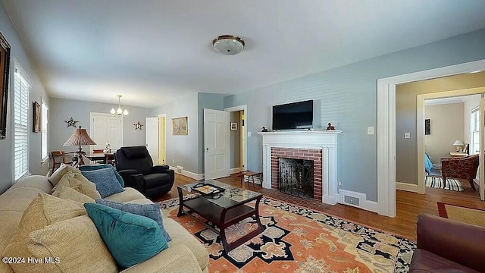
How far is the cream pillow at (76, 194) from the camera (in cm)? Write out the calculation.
Edges: (53, 192), (95, 201)
True span ≈ 31.3 cm
Apparent span = √((95 − 53)² + (201 − 192)²) = 43 px
Focal length ≈ 200 px
Depth = focal length × true span ÷ apparent span = 200 × 31.3 ÷ 43 = 145.6 cm
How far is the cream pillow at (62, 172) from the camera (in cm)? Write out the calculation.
Edges: (49, 182), (78, 169)
True span ≈ 34.1 cm
Apparent span = √((78 − 49)² + (182 − 169)²) = 32 px
Depth = focal length × true span ÷ apparent span = 200 × 34.1 ÷ 32 = 213.1 cm
